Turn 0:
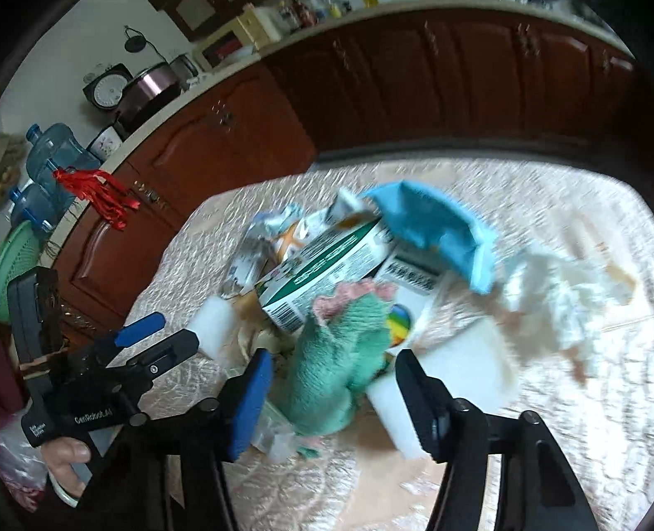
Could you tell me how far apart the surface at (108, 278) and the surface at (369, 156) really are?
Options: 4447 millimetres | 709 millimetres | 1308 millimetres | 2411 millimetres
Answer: 1308 millimetres
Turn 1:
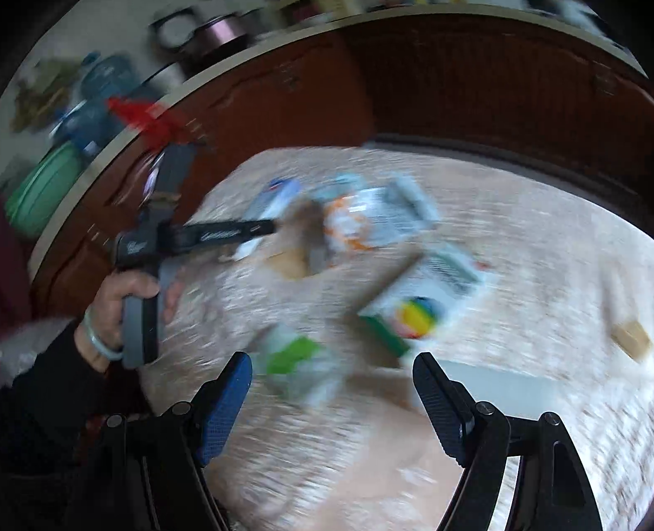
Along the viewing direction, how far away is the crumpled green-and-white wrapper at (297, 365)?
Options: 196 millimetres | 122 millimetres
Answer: 196 millimetres
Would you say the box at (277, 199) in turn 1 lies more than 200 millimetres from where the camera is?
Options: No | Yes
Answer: Yes
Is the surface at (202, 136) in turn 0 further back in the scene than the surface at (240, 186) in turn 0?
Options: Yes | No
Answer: No
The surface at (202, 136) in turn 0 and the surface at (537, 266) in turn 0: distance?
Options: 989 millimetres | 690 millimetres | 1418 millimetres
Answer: 989 millimetres
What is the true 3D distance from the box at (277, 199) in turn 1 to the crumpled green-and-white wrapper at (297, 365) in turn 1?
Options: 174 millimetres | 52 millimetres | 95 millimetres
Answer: 174 millimetres
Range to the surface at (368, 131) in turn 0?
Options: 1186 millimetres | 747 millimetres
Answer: 1186 millimetres
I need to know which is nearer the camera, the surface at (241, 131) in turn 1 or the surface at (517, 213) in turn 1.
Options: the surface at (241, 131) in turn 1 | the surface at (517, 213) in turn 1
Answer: the surface at (517, 213) in turn 1
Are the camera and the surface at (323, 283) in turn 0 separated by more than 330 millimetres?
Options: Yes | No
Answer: No
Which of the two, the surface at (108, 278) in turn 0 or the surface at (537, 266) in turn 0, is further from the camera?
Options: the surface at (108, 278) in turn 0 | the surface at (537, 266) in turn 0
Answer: the surface at (108, 278) in turn 0
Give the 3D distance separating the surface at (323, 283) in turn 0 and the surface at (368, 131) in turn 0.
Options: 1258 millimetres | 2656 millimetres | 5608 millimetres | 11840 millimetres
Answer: 1258 millimetres
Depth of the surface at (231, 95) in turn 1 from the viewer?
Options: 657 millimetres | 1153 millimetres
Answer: 657 millimetres
